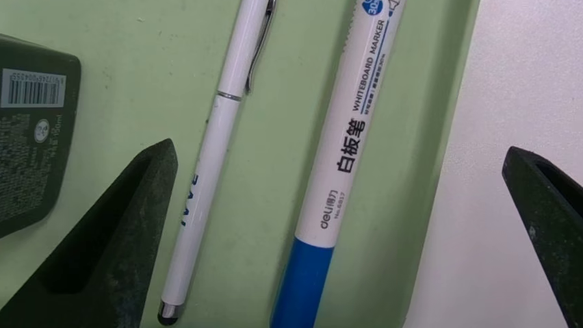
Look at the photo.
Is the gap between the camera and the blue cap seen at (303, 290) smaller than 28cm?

Yes

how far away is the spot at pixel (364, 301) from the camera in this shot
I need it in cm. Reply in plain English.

The camera is separated from the spot at pixel (364, 301) by 17.1cm.

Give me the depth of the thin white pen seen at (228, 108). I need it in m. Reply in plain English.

The estimated depth of the thin white pen seen at (228, 108) from the camera is 0.157m.

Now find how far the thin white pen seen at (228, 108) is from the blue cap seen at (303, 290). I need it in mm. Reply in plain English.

Between the blue cap seen at (303, 290) and the thin white pen seen at (228, 108), the distance is 70mm.

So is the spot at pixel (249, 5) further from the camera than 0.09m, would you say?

Yes

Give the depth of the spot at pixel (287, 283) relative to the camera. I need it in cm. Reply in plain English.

The spot at pixel (287, 283) is at a depth of 15.9cm.

